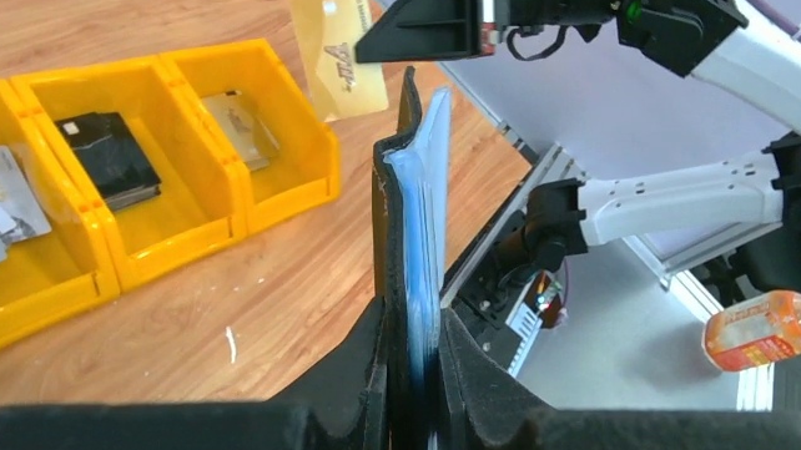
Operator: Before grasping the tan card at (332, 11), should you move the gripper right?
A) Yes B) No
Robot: B)
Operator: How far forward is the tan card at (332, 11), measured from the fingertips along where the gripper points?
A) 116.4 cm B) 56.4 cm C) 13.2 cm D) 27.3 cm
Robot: D)
